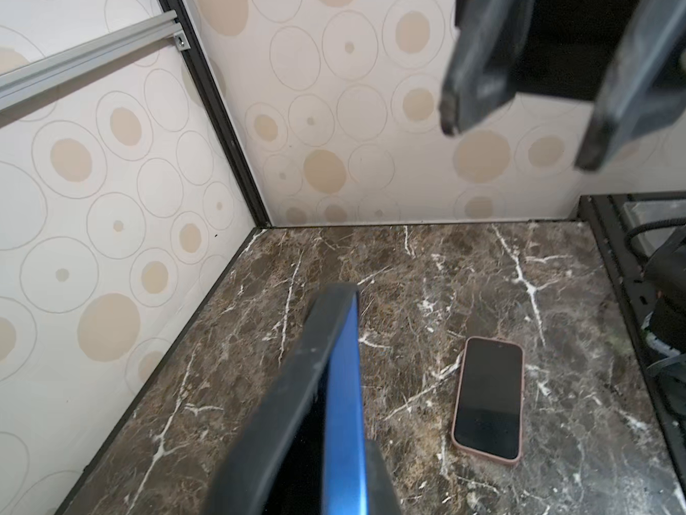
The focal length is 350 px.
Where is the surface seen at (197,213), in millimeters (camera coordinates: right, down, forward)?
(-312, -87, 737)

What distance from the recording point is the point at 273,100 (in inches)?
28.60

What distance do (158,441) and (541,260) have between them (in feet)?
2.152

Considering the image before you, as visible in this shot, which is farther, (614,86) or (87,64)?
(87,64)

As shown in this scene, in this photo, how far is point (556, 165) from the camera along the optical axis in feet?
2.134

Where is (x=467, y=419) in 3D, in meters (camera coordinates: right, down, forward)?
(0.150, 0.182, 0.417)

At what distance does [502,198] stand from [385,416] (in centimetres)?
49.2

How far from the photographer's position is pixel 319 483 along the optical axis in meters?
0.064

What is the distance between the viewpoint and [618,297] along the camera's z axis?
49.8 cm

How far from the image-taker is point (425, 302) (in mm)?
572

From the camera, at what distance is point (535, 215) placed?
720mm

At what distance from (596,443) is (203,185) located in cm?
77.0

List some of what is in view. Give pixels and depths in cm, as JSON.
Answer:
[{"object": "blue-edged phone", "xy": [345, 433], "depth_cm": 6.7}, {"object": "black phone case", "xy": [317, 327], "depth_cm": 8.9}]

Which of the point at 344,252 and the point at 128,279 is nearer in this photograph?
the point at 128,279

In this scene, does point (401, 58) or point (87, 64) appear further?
point (401, 58)

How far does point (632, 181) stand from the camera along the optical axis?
63.4 centimetres

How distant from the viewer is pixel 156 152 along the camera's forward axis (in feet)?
2.113

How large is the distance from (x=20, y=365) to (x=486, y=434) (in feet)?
1.975
